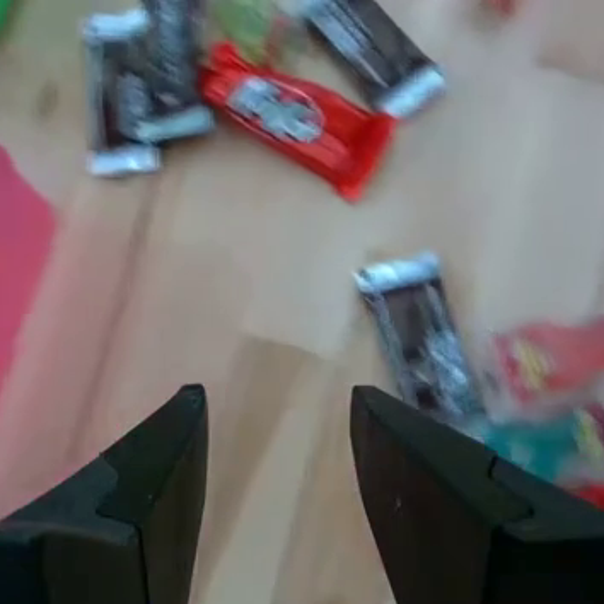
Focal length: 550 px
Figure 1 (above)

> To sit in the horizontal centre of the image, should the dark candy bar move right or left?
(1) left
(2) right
1
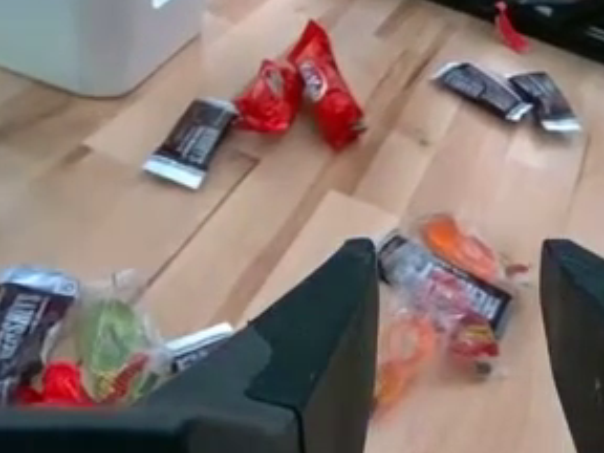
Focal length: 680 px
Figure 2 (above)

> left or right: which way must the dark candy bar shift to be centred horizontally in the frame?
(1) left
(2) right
2
